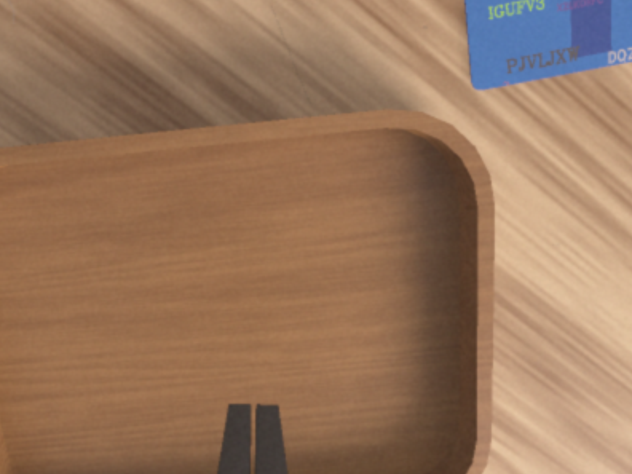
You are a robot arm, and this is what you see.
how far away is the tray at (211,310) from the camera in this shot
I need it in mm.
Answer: 205 millimeters
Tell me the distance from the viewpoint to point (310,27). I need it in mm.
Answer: 193 millimeters
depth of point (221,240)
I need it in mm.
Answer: 200 millimeters
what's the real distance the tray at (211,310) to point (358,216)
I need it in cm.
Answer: 6.2 centimeters
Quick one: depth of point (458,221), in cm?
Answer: 20.8 centimeters
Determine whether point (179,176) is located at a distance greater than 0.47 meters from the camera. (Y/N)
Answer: N
